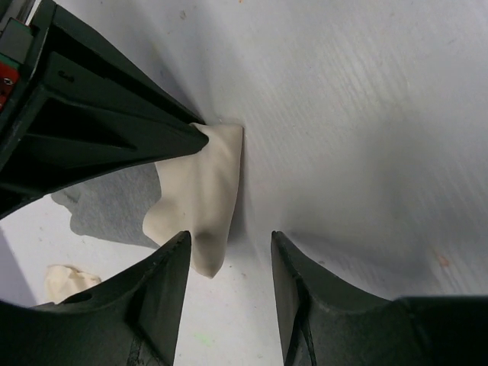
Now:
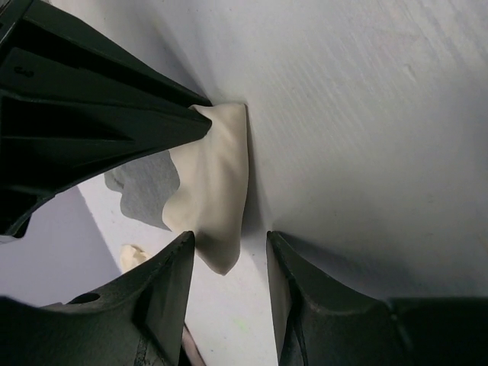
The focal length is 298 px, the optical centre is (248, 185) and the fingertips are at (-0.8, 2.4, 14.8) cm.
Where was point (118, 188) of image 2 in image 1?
[68, 203]
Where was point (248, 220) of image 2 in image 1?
[232, 232]
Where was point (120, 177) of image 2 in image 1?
[74, 191]
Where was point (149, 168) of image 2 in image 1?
[121, 180]
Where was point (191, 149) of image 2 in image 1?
[182, 162]
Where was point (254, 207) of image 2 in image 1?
[239, 221]
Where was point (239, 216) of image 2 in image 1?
[228, 225]
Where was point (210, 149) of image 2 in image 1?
[205, 162]
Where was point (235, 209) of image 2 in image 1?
[226, 217]
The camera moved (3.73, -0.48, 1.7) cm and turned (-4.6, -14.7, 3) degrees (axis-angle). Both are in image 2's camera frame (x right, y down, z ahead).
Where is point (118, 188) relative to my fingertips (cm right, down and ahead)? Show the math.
Match in image 1: (68, 203)
Lens distortion: small
With the camera's turn undone = (68, 203) rotated by (4.6, 14.7, -3) degrees = (161, 185)
Parallax in x = 161 - 118 = 43 px
Pixels from centre = 161 - 248 = -87 px
Depth = (focal length · move right - pixels from centre · move ahead) / parallax = (298 · 3.73 - (-87) · 1.7) / 43 = (1111.54 - (-147.9)) / 43 = 1259.44 / 43 = 29.3 cm
Right of the camera = (x - centre x) · depth / focal length = (118 - 248) · 29.3 / 298 = -12.8 cm
Down from the camera = (y - centre y) · depth / focal length = (188 - 185) · 29.3 / 298 = 0.3 cm
Offset = (right, down, depth) - fingertips = (-12.8, 0.3, 29.3) - (-0.8, 2.4, 14.8) = (-12.0, -2.1, 14.5) cm
Between the fingers? no
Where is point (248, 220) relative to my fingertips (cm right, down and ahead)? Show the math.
Match in image 1: (232, 232)
Lens distortion: small
With the camera's turn undone = (232, 232) rotated by (4.6, 14.7, -3) degrees = (311, 207)
Parallax in x = 311 - 248 = 63 px
Pixels from centre = 311 - 248 = 63 px
Depth = (focal length · move right - pixels from centre · move ahead) / parallax = (298 · 3.73 - 63 · 1.7) / 63 = (1111.54 - 107.1) / 63 = 1004.44 / 63 = 15.9 cm
Right of the camera = (x - centre x) · depth / focal length = (248 - 248) · 15.9 / 298 = 0.0 cm
Down from the camera = (y - centre y) · depth / focal length = (220 - 185) · 15.9 / 298 = 1.9 cm
Offset = (right, down, depth) - fingertips = (0.0, 1.9, 15.9) - (-0.8, 2.4, 14.8) = (0.8, -0.5, 1.1) cm
Between the fingers? maybe
